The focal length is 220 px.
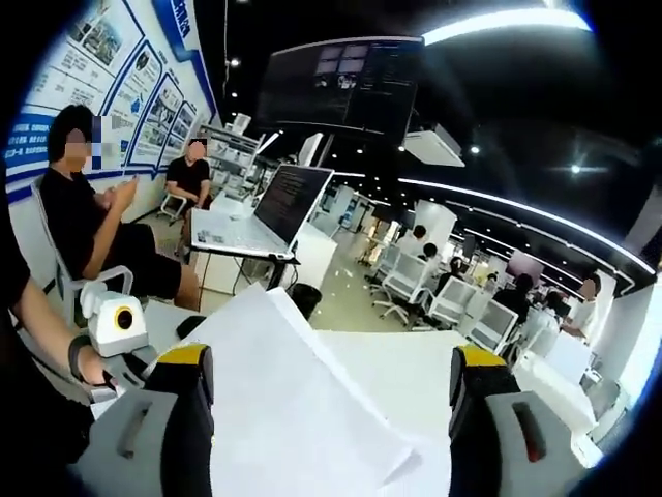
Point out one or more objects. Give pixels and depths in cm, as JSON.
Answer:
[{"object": "table", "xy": [399, 362], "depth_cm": 51.5}]

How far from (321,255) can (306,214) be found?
1432 millimetres

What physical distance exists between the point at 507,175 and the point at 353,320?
3430mm

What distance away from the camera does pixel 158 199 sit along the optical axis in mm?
2754

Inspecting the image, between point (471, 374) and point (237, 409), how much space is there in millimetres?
161

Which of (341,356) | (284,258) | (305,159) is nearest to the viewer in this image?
(341,356)

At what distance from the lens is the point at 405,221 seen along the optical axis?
13.976ft

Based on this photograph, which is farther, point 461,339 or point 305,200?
point 461,339

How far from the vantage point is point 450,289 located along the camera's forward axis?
2.270 meters

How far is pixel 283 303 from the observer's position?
0.572 ft

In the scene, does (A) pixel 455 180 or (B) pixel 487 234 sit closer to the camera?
(A) pixel 455 180

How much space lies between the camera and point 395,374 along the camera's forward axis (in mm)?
457

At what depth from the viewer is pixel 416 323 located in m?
2.789

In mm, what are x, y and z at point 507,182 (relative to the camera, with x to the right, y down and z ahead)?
(3132, -1222, 2802)

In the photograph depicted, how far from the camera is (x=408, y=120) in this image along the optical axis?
43.2 centimetres

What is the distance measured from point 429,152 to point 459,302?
2238mm

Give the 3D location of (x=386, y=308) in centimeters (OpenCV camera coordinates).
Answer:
(82.8, 85.8, 315.3)

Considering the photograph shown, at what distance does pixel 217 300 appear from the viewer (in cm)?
161.1
